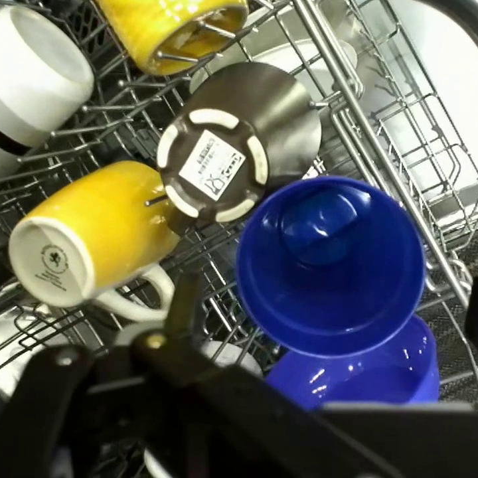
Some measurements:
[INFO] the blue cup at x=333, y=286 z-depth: 33.3 centimetres
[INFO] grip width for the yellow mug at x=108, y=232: 10.3 centimetres
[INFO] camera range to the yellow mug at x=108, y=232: 29.0 centimetres
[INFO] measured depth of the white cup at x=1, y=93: 32.6 centimetres
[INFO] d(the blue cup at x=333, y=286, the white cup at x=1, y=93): 25.8 centimetres
